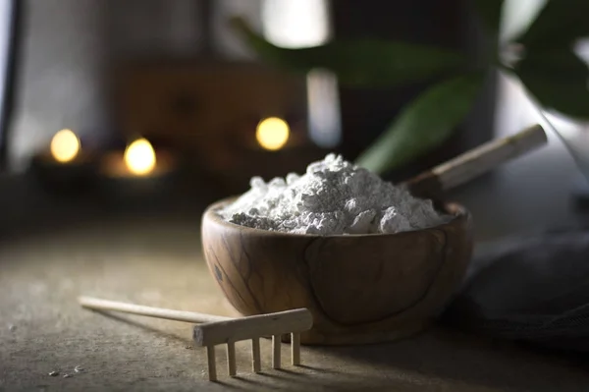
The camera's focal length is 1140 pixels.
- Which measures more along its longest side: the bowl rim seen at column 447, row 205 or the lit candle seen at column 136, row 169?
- my pick is the bowl rim
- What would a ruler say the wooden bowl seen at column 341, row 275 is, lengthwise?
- I'd say 119 millimetres.
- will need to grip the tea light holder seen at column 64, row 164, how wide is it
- 50 millimetres or so.
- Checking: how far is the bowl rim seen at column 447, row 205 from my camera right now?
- Depth: 601 millimetres.
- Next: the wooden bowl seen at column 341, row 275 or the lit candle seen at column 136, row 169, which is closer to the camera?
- Closer: the wooden bowl
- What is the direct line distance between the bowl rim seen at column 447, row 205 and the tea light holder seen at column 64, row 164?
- Around 364 millimetres.
